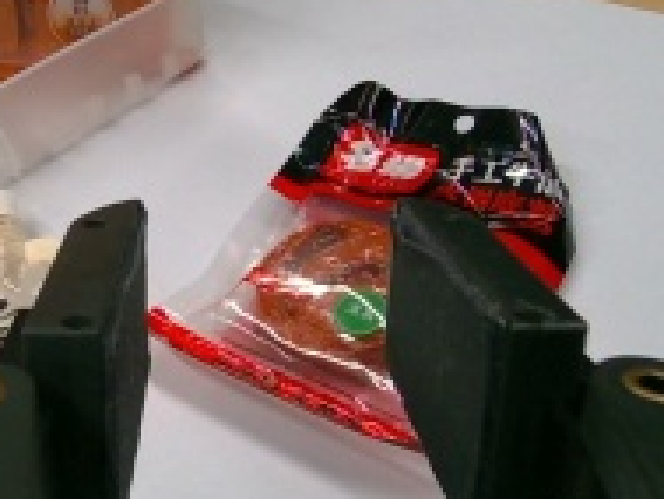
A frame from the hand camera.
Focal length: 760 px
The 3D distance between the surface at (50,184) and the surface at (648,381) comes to 32.4 centimetres.
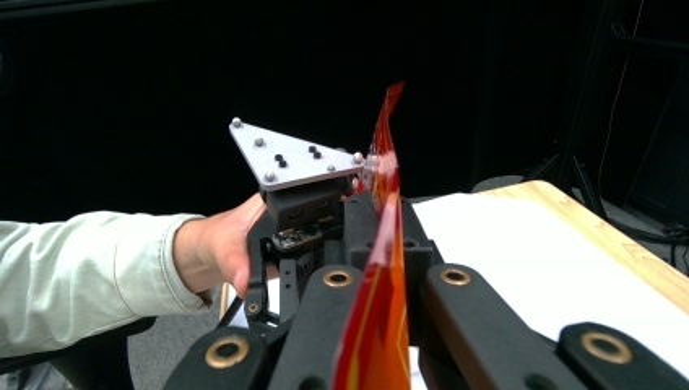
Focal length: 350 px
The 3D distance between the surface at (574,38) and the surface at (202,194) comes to 144.7 centimetres.
